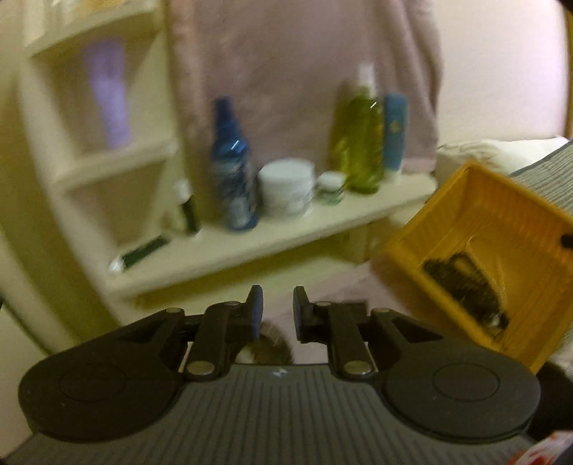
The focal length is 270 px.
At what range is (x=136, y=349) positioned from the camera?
6.2cm

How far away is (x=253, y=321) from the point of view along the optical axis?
9.6cm

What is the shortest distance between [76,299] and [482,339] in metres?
0.546

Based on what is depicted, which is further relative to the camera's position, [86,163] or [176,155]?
[176,155]

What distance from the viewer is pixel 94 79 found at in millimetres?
163

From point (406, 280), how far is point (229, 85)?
1.110 feet

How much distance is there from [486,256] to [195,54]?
455 mm

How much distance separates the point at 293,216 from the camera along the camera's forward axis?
1.014ft

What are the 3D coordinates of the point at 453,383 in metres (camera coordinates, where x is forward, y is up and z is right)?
(0.045, -0.038, 0.042)

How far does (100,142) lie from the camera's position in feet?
0.686

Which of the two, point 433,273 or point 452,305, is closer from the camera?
point 452,305

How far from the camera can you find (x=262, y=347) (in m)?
0.243

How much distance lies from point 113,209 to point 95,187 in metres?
0.038

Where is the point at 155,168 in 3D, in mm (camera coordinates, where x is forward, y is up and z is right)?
(285, 70, -147)

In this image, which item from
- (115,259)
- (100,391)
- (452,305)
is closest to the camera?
(100,391)

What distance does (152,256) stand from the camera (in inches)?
11.11

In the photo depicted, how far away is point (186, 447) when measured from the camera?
3.4 cm

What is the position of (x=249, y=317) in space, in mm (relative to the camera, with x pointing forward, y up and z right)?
(97, -34, -12)

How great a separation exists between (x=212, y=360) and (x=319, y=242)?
38.6 cm

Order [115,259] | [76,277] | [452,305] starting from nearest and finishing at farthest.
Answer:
1. [452,305]
2. [115,259]
3. [76,277]

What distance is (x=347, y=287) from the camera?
0.342m

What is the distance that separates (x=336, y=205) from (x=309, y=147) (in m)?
0.083

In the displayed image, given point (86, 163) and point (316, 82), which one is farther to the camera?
point (316, 82)
